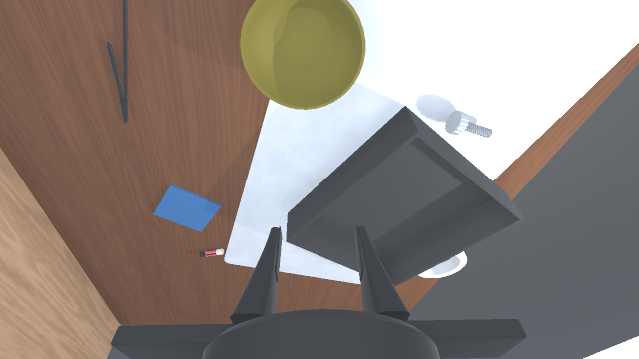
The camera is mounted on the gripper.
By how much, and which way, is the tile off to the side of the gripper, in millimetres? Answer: left 209 millimeters
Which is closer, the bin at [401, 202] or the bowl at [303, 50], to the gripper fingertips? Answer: the bowl
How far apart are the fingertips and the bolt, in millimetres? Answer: ~289 millimeters
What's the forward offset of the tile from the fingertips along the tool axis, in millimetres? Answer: ~230 millimeters
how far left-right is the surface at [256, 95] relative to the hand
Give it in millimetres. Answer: left 70 millimeters
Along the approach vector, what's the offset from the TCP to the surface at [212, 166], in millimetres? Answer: ~236 millimeters
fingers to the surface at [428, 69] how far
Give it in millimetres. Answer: ~274 millimeters
